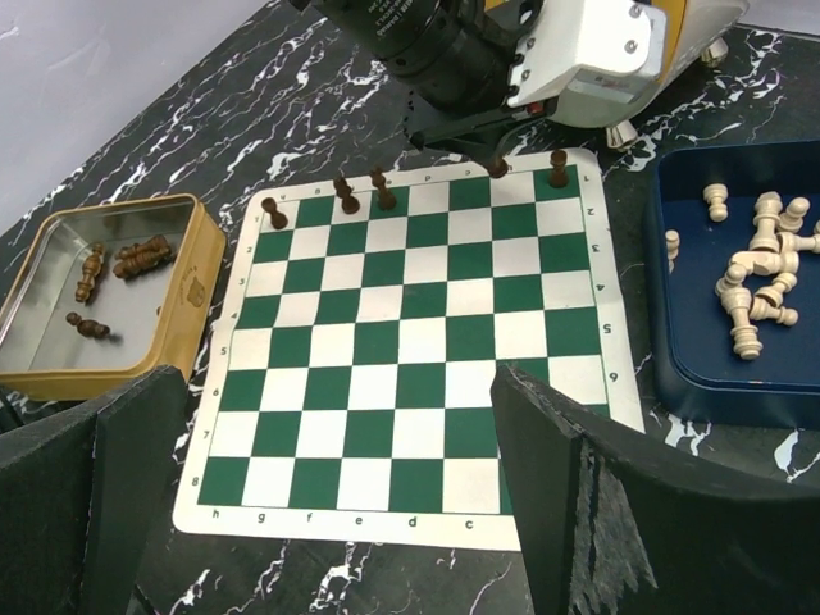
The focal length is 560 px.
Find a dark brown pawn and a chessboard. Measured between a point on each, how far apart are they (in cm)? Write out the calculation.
Dark brown pawn: pixel (273, 212), depth ≈ 52.3 cm
Chessboard: pixel (387, 300), depth ≈ 46.2 cm
Gap in the image plane ≈ 13.4 cm
Depth gap = 52.3 − 46.2 = 6.1 cm
Distance = √(gap in the image plane² + depth gap²) = √(13.4² + 6.1²) = 14.7 cm
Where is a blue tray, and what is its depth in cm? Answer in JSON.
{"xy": [711, 390], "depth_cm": 31.4}
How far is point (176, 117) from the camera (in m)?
0.690
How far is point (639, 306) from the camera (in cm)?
40.2
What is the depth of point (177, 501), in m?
0.422
